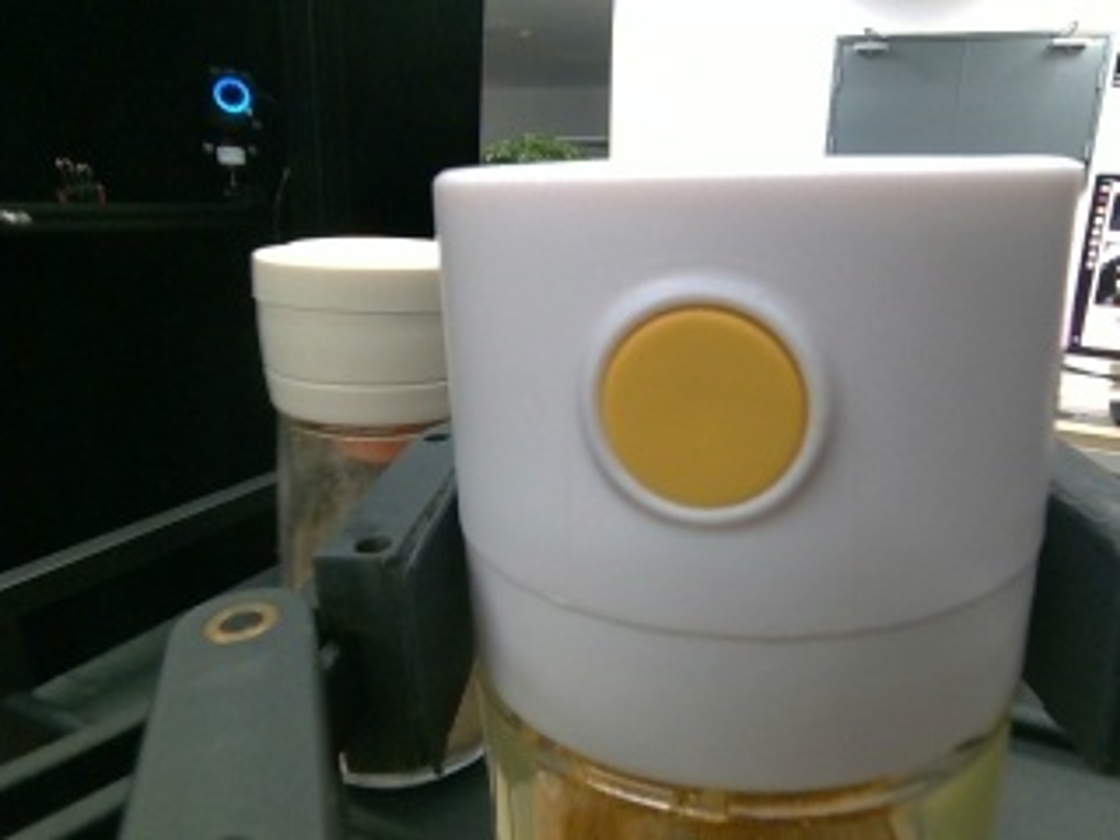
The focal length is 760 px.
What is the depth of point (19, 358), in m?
1.097
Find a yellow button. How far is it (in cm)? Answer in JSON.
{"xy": [705, 404], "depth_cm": 6.1}
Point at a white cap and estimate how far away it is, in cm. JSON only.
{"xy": [344, 288], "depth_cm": 19.6}
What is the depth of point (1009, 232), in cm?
6.0
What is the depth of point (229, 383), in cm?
144.6
